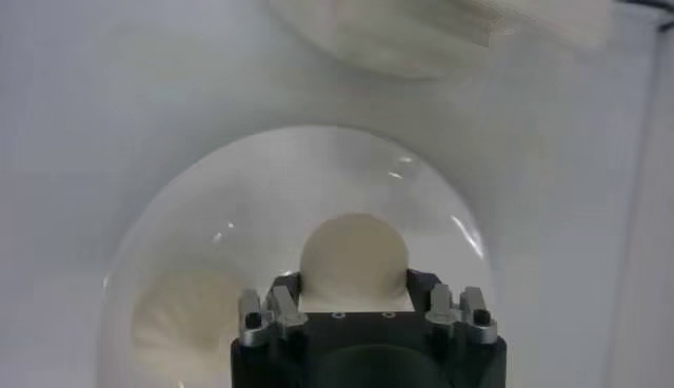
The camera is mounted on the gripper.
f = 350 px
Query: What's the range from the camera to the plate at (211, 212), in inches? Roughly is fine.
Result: 10 in
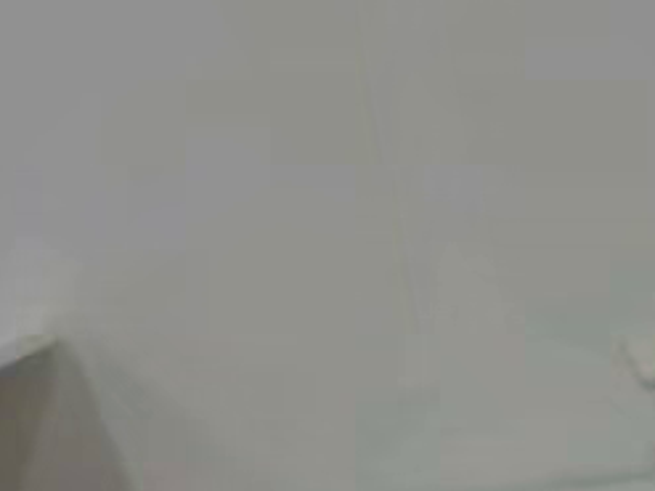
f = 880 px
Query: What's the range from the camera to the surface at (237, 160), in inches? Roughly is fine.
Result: 29 in
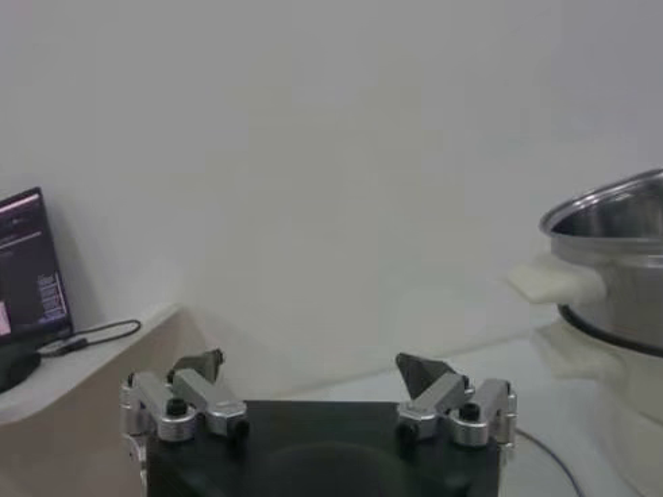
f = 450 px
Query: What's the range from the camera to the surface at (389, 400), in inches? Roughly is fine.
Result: 25 in
